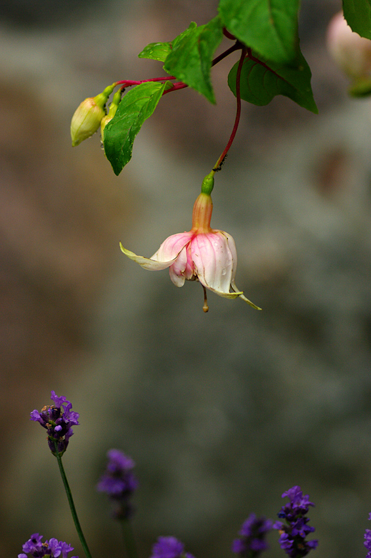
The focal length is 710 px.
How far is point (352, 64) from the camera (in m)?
0.434
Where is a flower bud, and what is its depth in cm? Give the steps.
Location: (89, 116)
Opposite edges: (72, 145), (112, 83)
Size in the image = √((112 − 72)² + (145 − 83)²) = 74 px
Physical size ≈ 2.7 cm
Depth = focal length × physical size / size in the image = 710 × 2.7 / 74 = 25.9 cm
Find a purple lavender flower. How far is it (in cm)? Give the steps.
Location: (119, 482)
Opposite edges: (116, 450), (122, 518)
Size in the image = √((122 − 116)² + (518 − 450)²) = 68 px
Physical size ≈ 3.5 cm
Depth = focal length × physical size / size in the image = 710 × 3.5 / 68 = 36.5 cm
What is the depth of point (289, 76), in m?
0.244
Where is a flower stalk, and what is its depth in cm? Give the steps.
Location: (238, 113)
Opposite edges: (219, 170), (245, 46)
Size in the image = √((245 − 219)² + (170 − 46)²) = 127 px
Physical size ≈ 4.5 cm
Depth = focal length × physical size / size in the image = 710 × 4.5 / 127 = 25.2 cm
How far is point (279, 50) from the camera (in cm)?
18.9
